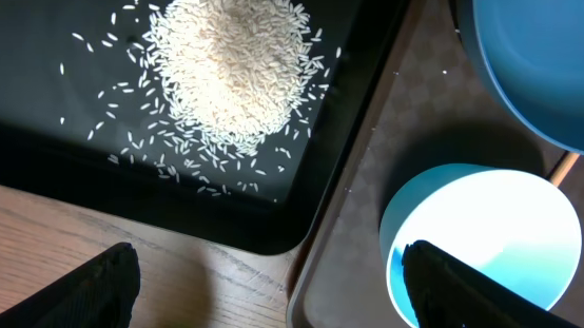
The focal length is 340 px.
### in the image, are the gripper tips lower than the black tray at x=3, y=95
yep

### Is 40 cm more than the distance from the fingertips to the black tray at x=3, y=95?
yep

